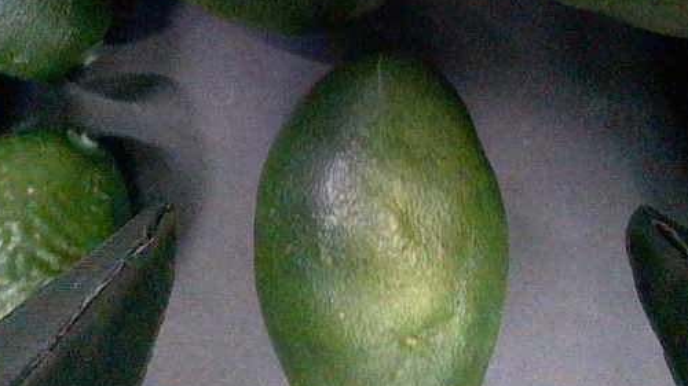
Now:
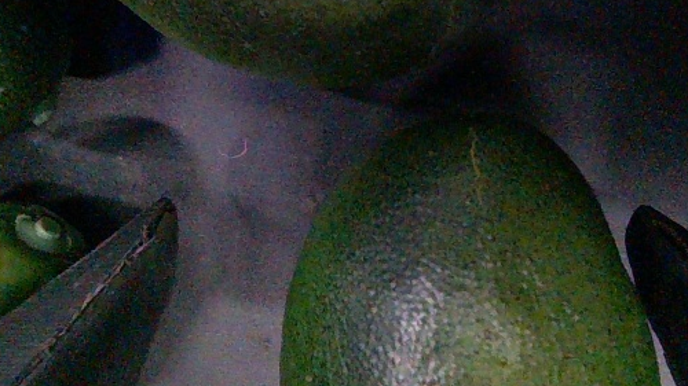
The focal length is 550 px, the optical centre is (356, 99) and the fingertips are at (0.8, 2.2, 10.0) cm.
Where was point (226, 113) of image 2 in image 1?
[218, 70]
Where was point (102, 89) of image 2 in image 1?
[124, 53]
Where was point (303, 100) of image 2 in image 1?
[275, 61]
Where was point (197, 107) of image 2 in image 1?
[197, 67]
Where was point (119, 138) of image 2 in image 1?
[137, 92]
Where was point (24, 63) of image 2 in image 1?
[84, 17]
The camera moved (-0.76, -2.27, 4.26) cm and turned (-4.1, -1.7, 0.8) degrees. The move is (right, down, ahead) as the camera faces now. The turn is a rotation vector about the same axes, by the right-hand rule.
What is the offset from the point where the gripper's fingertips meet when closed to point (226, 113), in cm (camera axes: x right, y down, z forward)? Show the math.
Same point in image 1: (218, 70)
Lens distortion: small
Corrected for the turn = (218, 70) rotated by (4.1, 1.7, -0.8) degrees = (234, 32)
Shift in y = 32 - 113 = -81 px
Pixels from centre = 32 - 99 = -67 px
Depth = (focal length · move down - pixels from centre · move ahead) / shift = (550 · (-2.27) - (-67) · 4.26) / (-81) = (-1248.5 - (-285.42)) / (-81) = -963.08 / (-81) = 11.9 cm
Right of the camera = (x - centre x) · depth / focal length = (226 - 356) · 11.9 / 550 = -2.8 cm
Down from the camera = (y - centre y) · depth / focal length = (113 - 99) · 11.9 / 550 = 0.3 cm
Offset = (right, down, depth) - fingertips = (-2.8, 0.3, 11.9) - (0.8, 2.2, 10.0) = (-3.6, -1.9, 1.9) cm
Would the fingertips close on that exact spot? no
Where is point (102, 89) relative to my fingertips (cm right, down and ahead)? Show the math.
Same point in image 1: (124, 53)
Lens distortion: small
Corrected for the turn = (124, 53) rotated by (4.1, 1.7, -0.8) degrees = (140, 17)
Shift in y = 17 - 89 = -72 px
Pixels from centre = 17 - 99 = -82 px
Depth = (focal length · move down - pixels from centre · move ahead) / shift = (550 · (-2.27) - (-82) · 4.26) / (-72) = (-1248.5 - (-349.32)) / (-72) = -899.18 / (-72) = 12.5 cm
Right of the camera = (x - centre x) · depth / focal length = (102 - 356) · 12.5 / 550 = -5.8 cm
Down from the camera = (y - centre y) · depth / focal length = (89 - 99) · 12.5 / 550 = -0.2 cm
Offset = (right, down, depth) - fingertips = (-5.8, -0.2, 12.5) - (0.8, 2.2, 10.0) = (-6.6, -2.4, 2.5) cm
Would the fingertips close on that exact spot? no
